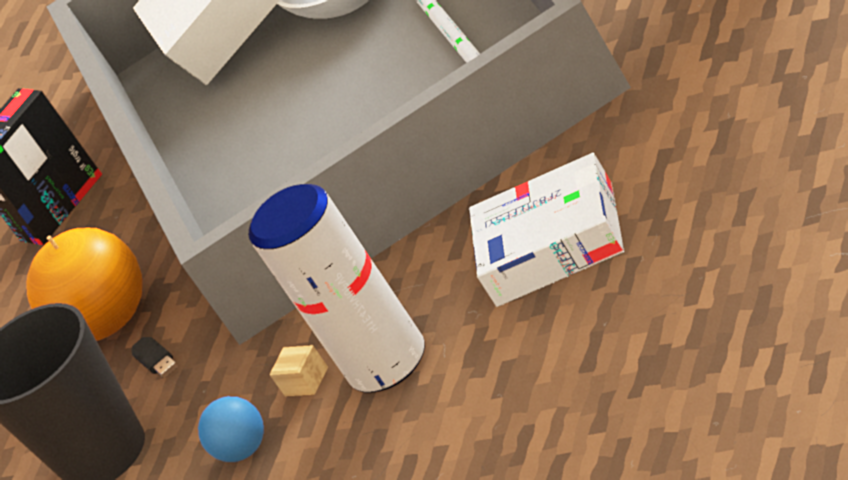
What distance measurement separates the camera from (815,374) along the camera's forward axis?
1727 mm

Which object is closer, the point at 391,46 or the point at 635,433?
the point at 635,433

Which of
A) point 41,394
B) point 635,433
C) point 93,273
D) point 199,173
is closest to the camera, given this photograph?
point 635,433

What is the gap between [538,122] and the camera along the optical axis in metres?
1.997

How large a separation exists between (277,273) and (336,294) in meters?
0.037

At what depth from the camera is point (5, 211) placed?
2.198 meters

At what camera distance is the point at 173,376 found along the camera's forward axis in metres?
2.015

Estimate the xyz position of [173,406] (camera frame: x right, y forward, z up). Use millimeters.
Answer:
(-159, 1991, -106)

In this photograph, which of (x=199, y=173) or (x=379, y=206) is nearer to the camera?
(x=379, y=206)

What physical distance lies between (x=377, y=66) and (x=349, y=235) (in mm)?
334

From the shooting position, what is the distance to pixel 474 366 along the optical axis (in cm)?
187.5

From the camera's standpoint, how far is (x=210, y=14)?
2208 millimetres

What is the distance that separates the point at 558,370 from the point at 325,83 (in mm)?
417

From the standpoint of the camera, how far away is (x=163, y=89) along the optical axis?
89.64 inches

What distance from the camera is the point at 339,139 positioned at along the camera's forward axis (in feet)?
6.951

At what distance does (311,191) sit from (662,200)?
0.220m

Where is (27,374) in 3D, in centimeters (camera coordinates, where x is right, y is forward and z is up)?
(-25.1, 198.1, -8.5)
